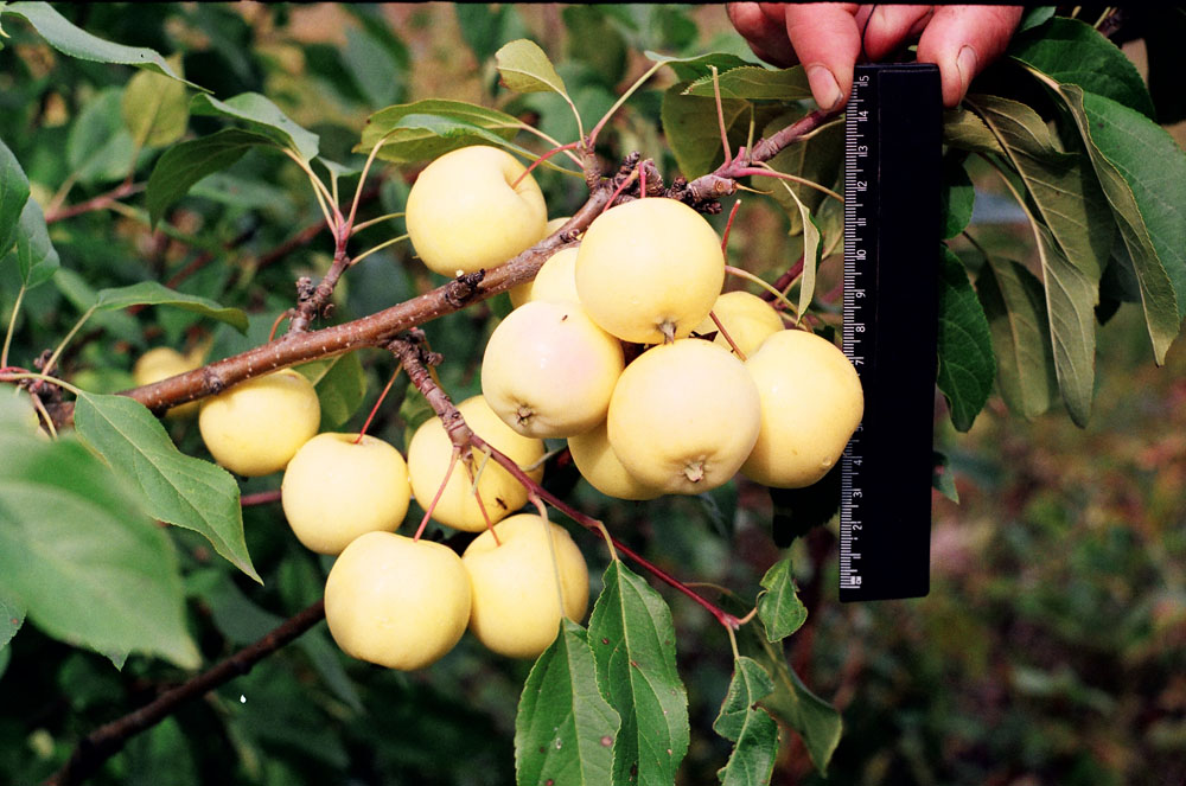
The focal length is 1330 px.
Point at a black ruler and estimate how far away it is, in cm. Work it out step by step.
Position in the image: (892, 328)
Edges: (882, 599), (897, 68)
Size in the image = √((897 - 882)² + (599 - 68)²) = 531 px
True size ≈ 15.9 cm
Depth = focal length · true size / size in the image = 1330 · 15.9 / 531 = 39.8 cm
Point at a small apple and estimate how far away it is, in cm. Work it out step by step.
Position in the image: (802, 408)
Edges: (791, 487), (811, 333)
Size in the image = √((811 - 791)² + (487 - 333)²) = 155 px
True size ≈ 4.2 cm
Depth = focal length · true size / size in the image = 1330 · 4.2 / 155 = 36.0 cm
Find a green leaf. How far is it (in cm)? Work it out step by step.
Position in the image: (1060, 240)
Edges: (1027, 107), (1086, 420)
Size in the image = √((1086 - 1027)² + (420 - 107)²) = 319 px
True size ≈ 10.1 cm
Depth = focal length · true size / size in the image = 1330 · 10.1 / 319 = 42.1 cm
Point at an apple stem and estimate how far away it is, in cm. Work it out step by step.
Position in the image: (438, 493)
Edges: (415, 540), (459, 448)
Size in the image = √((459 - 415)² + (540 - 448)²) = 102 px
True size ≈ 3.0 cm
Depth = focal length · true size / size in the image = 1330 · 3.0 / 102 = 39.1 cm
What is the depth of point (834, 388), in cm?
35.6
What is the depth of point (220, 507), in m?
0.362
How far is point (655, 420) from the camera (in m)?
0.335
